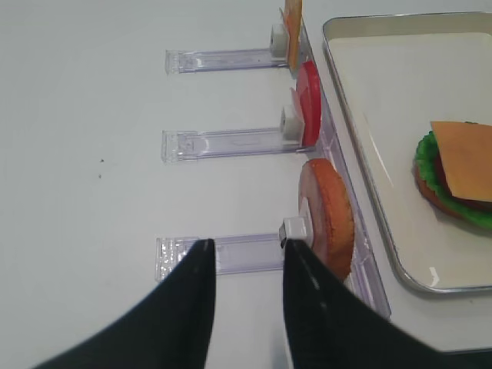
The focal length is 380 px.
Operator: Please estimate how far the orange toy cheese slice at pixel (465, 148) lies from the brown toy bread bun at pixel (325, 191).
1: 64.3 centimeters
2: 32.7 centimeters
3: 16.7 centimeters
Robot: 3
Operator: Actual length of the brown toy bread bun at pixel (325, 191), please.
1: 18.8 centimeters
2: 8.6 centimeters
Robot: 2
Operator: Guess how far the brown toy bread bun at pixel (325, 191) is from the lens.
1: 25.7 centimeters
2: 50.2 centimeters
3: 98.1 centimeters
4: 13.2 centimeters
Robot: 1
